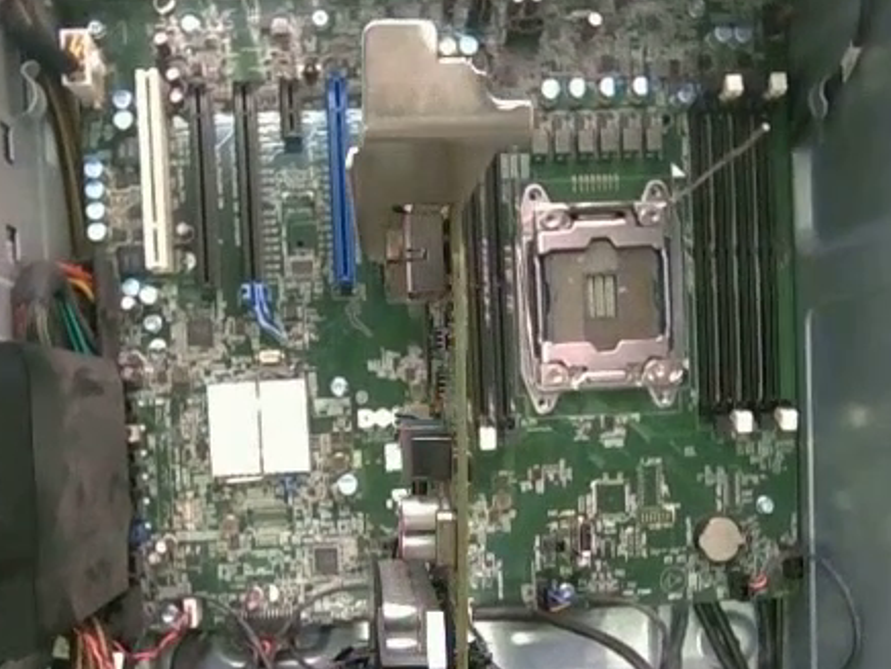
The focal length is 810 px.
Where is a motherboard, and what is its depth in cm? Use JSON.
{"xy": [630, 391], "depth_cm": 36.9}
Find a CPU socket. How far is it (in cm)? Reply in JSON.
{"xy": [597, 269], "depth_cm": 36.4}
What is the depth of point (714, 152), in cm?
36.3
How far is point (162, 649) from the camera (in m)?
0.365
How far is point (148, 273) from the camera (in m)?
0.359
